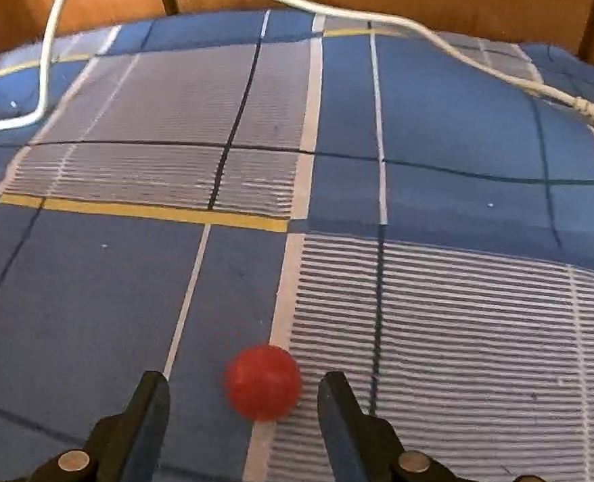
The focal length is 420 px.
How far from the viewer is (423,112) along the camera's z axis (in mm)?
218

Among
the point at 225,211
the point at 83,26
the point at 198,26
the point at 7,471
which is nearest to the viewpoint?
the point at 7,471

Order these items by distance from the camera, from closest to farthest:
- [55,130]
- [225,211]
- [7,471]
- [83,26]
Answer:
1. [7,471]
2. [225,211]
3. [55,130]
4. [83,26]

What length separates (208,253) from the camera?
0.173 meters

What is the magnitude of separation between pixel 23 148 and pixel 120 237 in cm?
11.6

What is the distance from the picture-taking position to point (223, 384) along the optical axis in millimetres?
140

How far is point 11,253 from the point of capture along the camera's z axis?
0.170 meters

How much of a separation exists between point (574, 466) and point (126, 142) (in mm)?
266

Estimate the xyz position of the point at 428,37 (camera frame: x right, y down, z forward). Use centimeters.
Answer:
(9.6, -14.3, 25.8)

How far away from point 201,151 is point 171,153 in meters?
0.016

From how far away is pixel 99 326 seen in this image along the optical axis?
15.1cm

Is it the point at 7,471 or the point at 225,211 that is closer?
the point at 7,471

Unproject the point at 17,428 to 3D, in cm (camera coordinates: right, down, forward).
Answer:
(-10.7, 7.3, 12.2)

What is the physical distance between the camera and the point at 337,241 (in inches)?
6.91

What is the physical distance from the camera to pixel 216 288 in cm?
16.3

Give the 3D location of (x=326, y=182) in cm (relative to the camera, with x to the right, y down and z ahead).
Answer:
(1.4, -2.7, 19.5)

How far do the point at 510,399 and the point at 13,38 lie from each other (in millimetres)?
512

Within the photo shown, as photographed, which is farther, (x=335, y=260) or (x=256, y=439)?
(x=335, y=260)

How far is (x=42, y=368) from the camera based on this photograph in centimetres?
13.9

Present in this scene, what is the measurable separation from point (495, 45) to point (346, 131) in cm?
18.4

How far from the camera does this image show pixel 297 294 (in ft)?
0.532

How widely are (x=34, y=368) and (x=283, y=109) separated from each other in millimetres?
183
